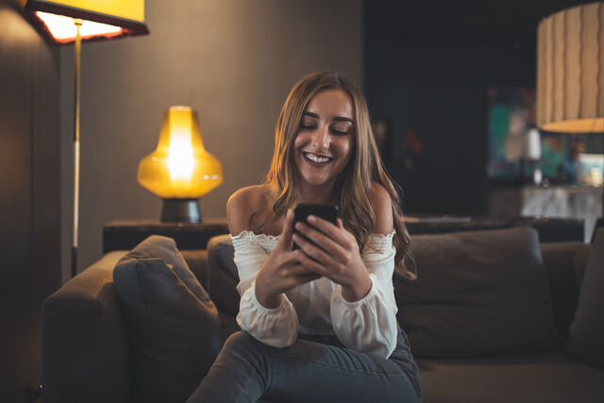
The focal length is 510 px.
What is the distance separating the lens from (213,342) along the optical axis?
1.40 meters

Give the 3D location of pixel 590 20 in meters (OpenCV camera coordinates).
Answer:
(1.07, -0.67, 1.89)

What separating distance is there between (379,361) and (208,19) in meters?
2.31

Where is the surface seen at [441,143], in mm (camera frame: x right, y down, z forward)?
(1834, -758, 6711)

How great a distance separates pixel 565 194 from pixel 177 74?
4.03 metres

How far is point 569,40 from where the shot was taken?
6.40 feet

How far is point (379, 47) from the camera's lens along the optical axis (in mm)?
6641

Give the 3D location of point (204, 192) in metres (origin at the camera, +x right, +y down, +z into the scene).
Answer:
(-0.44, -0.04, 2.29)

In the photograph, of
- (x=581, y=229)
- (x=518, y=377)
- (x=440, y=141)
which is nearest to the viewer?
(x=518, y=377)

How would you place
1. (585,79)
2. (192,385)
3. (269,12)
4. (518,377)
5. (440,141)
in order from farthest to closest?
1. (440,141)
2. (269,12)
3. (585,79)
4. (518,377)
5. (192,385)

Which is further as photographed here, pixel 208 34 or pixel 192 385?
pixel 208 34

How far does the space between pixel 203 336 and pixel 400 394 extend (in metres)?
0.54

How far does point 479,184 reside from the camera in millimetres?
6746

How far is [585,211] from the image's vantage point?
4875 mm

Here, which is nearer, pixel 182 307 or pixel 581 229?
pixel 182 307

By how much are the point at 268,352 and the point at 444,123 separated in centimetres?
606

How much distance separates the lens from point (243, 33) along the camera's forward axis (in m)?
2.95

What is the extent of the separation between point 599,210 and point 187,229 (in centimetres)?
424

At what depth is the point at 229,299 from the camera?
180cm

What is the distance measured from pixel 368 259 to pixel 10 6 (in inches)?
53.6

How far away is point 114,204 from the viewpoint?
284cm

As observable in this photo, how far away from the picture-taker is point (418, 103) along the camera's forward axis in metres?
6.68
